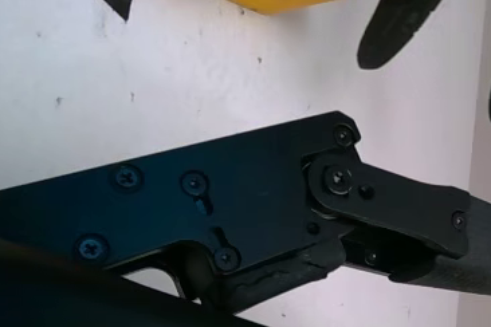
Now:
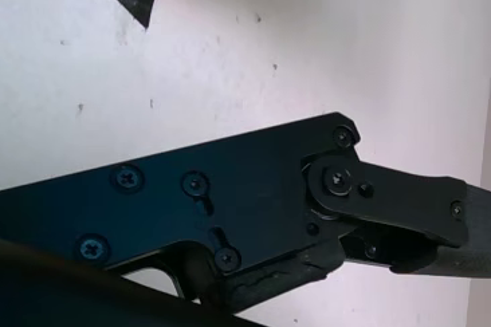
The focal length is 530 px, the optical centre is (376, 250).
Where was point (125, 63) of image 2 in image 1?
[105, 56]
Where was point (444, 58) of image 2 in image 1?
[432, 51]
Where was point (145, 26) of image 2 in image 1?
[125, 18]
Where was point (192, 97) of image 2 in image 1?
[174, 90]
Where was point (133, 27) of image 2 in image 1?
[112, 19]
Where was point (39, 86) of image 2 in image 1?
[15, 80]
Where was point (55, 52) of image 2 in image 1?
[31, 45]
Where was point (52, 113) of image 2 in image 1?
[30, 107]
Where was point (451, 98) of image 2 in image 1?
[439, 91]
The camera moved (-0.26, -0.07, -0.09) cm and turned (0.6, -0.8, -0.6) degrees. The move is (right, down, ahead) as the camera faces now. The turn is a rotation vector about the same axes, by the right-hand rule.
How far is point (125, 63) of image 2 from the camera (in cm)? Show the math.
Match in image 1: (105, 56)
Lens distortion: small
Corrected for the turn = (105, 56) rotated by (-0.6, 0.8, 0.6) degrees = (117, 61)
Disparity in x = 117 - 125 = -8 px, too small to triangulate
Depth ≈ 19.3 cm
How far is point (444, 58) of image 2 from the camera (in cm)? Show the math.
Match in image 1: (432, 51)
Lens distortion: small
Corrected for the turn = (432, 51) rotated by (-0.6, 0.8, 0.6) degrees = (441, 58)
Disparity in x = 441 - 444 = -3 px, too small to triangulate
Depth ≈ 54.4 cm
